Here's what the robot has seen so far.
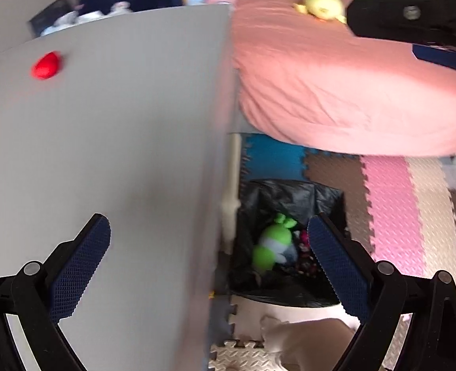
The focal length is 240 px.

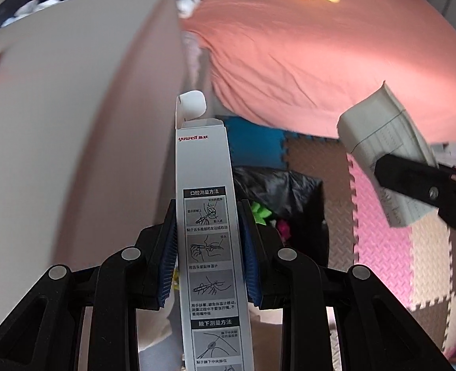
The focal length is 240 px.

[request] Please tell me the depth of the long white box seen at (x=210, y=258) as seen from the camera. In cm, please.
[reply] 9.4 centimetres
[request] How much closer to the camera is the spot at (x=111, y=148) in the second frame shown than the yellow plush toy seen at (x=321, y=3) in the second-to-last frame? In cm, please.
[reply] 60.1 centimetres
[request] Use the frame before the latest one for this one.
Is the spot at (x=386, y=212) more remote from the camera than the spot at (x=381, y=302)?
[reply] Yes
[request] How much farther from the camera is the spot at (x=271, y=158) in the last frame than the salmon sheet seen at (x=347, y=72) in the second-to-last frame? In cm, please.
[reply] 29.3 centimetres
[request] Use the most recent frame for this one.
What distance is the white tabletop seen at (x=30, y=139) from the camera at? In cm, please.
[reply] 13.4 centimetres
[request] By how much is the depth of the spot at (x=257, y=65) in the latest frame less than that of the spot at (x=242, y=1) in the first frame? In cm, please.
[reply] 22.5 centimetres
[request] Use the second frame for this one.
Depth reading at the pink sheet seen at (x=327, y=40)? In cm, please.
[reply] 61.6 centimetres
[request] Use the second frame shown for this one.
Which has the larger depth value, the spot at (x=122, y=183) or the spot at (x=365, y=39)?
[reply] The spot at (x=365, y=39)
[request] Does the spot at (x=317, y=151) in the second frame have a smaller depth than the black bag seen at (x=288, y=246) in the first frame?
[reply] No
